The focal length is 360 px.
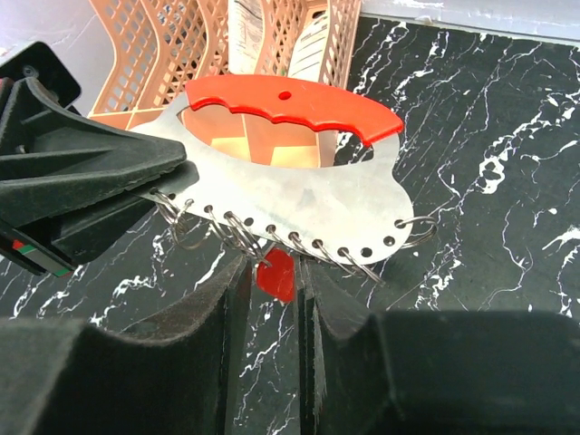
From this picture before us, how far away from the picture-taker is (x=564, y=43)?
1.266 ft

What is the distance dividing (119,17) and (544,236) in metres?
0.60

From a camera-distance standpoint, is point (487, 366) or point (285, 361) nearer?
point (487, 366)

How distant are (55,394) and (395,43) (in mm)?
529

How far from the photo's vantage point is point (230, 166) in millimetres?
161

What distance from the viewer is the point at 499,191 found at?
0.34m

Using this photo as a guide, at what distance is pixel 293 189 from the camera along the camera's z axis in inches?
5.89

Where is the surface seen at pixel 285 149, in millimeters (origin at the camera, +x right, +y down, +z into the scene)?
(-6, -90, 450)

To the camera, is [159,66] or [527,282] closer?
[527,282]

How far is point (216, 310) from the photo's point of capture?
3.35 inches

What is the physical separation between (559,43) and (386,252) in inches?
16.54

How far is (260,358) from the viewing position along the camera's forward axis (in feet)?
1.16

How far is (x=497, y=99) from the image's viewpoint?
38.5 cm

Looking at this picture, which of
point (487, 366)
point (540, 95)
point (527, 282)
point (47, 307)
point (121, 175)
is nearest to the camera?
point (487, 366)

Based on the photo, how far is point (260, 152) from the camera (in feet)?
1.40

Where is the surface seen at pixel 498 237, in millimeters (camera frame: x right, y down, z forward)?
(192, 16, 326)

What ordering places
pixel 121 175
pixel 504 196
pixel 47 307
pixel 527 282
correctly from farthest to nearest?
pixel 47 307
pixel 504 196
pixel 527 282
pixel 121 175

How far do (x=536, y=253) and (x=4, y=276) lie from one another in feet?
2.28

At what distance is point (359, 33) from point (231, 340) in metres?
0.51

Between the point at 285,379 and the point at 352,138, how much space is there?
27.7 cm

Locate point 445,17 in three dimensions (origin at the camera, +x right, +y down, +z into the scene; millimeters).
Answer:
(201, -264, 458)

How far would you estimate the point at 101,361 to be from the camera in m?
0.04

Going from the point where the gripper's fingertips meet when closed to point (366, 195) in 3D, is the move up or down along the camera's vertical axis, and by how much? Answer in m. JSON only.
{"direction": "up", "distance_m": 0.027}

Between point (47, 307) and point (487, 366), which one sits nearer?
point (487, 366)

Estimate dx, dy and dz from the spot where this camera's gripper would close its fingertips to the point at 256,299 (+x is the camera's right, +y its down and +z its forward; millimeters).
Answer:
(-28, 67, 233)

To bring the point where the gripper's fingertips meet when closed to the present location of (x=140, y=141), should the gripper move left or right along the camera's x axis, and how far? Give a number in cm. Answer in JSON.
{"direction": "left", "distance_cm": 6.2}

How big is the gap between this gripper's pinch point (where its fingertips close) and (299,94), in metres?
0.08
